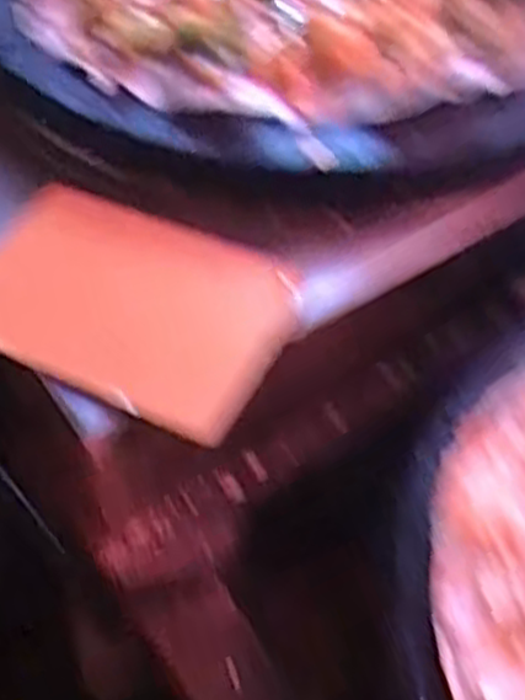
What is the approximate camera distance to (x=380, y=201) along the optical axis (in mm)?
450

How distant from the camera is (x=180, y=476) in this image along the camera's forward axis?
43.0cm

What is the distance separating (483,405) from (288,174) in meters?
0.14

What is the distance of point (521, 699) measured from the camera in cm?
31.6

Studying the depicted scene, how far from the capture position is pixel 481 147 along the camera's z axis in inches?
18.08

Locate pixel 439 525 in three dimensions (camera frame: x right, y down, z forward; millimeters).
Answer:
(68, 68, 361)

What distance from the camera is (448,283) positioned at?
0.45 m

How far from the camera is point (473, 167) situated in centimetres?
46.0

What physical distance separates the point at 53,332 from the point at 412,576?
0.18m

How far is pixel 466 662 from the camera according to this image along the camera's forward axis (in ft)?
1.08

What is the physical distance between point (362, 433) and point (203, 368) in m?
0.12

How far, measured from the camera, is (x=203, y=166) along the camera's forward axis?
1.439 feet

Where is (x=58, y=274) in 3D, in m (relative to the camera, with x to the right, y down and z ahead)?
(-0.093, -0.034, 0.419)

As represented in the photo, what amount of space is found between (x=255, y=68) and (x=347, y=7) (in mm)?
70

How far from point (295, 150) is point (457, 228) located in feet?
0.28

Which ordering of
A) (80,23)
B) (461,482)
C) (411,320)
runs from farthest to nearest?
1. (80,23)
2. (411,320)
3. (461,482)

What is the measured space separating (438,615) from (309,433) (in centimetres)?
13.9

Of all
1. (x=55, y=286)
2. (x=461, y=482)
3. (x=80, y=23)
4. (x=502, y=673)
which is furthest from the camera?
(x=80, y=23)

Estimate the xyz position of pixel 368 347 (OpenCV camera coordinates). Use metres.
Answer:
(0.051, -0.001, 0.452)

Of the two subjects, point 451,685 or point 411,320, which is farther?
point 411,320

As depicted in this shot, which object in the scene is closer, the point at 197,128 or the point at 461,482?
the point at 461,482

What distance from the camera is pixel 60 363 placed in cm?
38.7
